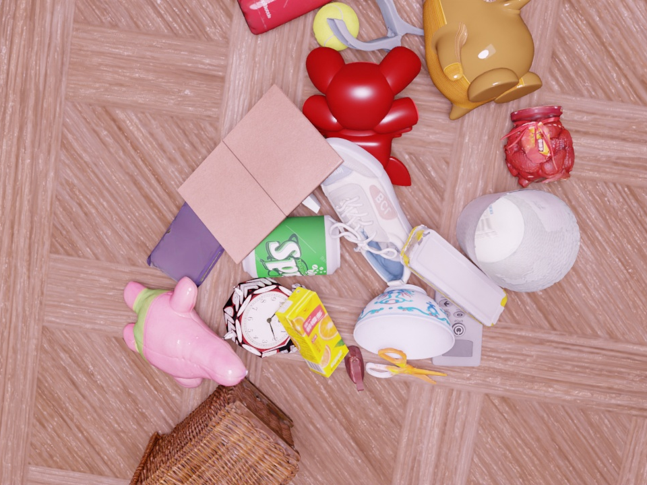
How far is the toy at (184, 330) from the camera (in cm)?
90.4
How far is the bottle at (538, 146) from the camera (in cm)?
87.9
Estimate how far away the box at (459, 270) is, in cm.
88.2
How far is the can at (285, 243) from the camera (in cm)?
90.9
